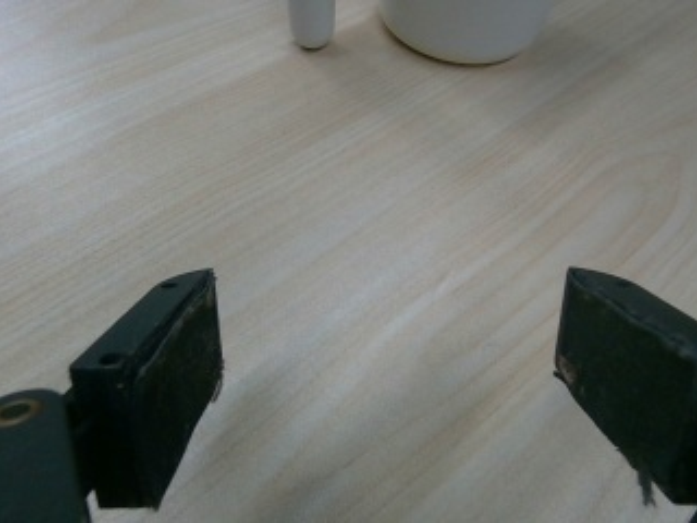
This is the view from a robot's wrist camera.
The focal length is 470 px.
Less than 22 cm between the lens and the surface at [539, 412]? yep
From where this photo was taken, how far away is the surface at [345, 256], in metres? 0.141 m
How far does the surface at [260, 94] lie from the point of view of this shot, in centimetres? 17.5 cm
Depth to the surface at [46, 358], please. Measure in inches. 4.7 in
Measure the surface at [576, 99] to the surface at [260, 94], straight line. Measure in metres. 0.123 m
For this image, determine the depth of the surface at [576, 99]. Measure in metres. 0.184 m
